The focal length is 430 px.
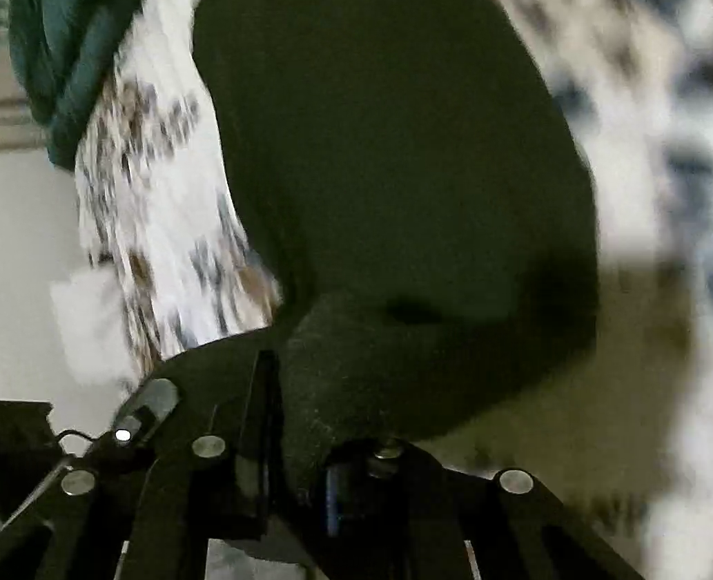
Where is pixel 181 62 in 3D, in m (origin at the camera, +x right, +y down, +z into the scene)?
(-0.212, -0.282, 0.440)

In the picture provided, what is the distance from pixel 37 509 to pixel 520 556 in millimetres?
84

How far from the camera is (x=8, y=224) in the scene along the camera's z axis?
122.3 centimetres

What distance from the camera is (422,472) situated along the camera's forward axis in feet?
0.25

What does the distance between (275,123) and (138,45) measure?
476 mm

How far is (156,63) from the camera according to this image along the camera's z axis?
50.5cm

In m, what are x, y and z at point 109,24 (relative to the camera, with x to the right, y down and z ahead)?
(-0.442, -0.488, 0.571)

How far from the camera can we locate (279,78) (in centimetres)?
28.8

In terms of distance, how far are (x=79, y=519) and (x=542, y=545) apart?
3.15 inches

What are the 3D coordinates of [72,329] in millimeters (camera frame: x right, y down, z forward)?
(-684, 110, 868)

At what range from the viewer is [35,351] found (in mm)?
1267

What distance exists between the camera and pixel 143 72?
21.61 inches

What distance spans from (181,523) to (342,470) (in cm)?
3.4

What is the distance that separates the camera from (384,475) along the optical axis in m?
0.08

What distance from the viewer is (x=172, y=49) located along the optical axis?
0.46 meters

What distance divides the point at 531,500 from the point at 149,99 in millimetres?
668

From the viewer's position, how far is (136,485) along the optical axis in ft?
0.24
